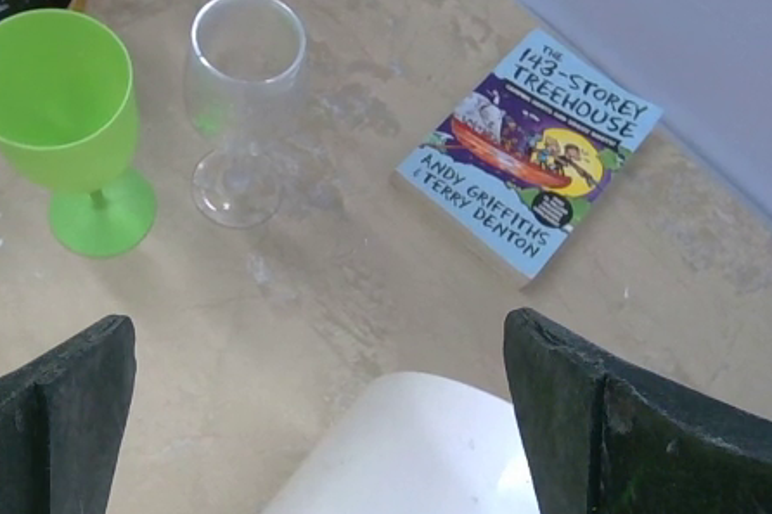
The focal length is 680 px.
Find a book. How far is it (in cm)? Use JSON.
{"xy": [532, 147], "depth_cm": 53.6}
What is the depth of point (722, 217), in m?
0.562
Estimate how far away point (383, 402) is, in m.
0.290
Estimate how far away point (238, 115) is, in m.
0.364
